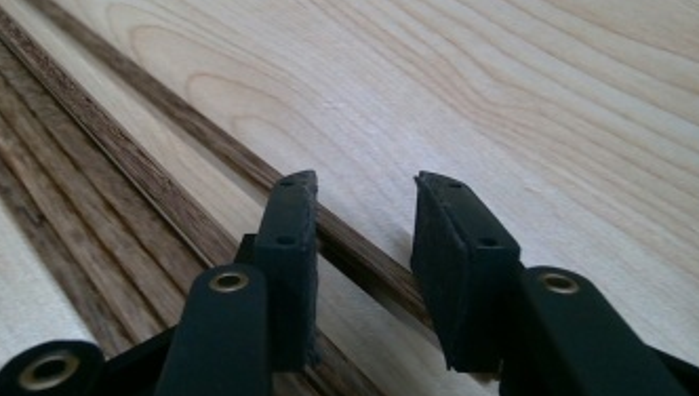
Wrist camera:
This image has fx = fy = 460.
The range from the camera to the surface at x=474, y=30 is 14.5 cm.
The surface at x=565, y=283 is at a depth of 7.0 cm.
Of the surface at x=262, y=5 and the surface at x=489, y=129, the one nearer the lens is the surface at x=489, y=129.
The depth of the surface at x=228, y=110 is 13.1 cm.
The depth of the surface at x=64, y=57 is 13.9 cm.
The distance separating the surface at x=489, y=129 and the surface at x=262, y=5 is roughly 8.4 cm.
